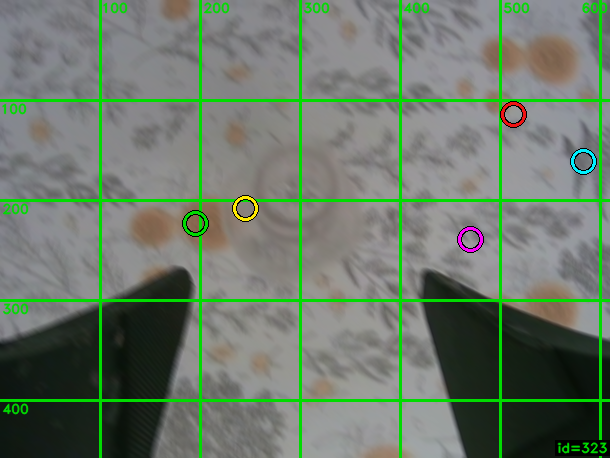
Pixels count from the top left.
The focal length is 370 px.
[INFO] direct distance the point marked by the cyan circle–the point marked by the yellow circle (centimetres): 26.3
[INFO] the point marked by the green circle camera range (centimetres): 26.8
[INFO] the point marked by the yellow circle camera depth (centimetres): 27.0
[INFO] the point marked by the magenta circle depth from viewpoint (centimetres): 27.8
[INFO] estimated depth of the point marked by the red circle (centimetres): 28.6
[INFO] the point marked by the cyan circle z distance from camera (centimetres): 28.7
